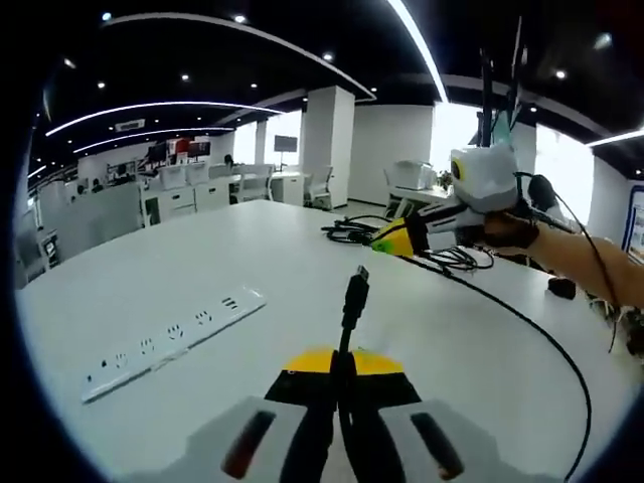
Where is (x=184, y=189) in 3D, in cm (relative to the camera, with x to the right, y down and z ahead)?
(-145.8, -55.2, 157.4)

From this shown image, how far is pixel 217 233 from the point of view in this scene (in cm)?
47.4

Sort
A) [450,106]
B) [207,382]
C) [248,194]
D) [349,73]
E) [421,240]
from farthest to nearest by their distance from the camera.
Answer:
1. [450,106]
2. [349,73]
3. [248,194]
4. [421,240]
5. [207,382]

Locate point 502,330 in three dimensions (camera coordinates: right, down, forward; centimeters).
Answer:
(22.3, 11.2, 20.6)

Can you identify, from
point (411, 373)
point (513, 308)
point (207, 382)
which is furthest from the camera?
point (513, 308)

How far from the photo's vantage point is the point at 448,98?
9.909 ft

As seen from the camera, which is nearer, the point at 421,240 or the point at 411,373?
the point at 411,373

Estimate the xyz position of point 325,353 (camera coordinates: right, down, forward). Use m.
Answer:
(-0.006, 0.054, 0.099)

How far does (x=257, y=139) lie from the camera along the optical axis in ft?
17.749

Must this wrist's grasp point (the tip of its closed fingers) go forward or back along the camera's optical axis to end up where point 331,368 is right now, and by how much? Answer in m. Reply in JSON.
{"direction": "back", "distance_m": 0.041}

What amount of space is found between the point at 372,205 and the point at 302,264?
14.546ft

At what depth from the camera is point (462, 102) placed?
295.8cm

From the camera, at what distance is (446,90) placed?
9.249 feet

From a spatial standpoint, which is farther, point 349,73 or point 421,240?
point 349,73

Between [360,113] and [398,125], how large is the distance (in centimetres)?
101.2

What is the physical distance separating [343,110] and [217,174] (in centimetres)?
262.5

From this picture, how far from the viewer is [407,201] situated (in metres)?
1.892

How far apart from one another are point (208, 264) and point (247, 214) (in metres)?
0.357

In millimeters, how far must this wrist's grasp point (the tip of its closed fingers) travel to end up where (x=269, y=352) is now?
102

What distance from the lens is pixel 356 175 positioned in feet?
15.764

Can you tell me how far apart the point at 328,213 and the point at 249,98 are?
16.705 ft

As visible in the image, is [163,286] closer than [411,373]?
No

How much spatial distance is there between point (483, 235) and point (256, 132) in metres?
6.594

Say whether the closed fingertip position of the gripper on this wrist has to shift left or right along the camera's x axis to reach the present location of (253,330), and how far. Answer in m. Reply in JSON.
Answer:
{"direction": "left", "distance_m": 0.090}

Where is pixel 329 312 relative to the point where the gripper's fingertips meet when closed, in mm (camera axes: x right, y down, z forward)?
(-8, 28, 126)

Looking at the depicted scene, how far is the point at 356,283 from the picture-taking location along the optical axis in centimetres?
15.5

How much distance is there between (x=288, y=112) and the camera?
4.847 m
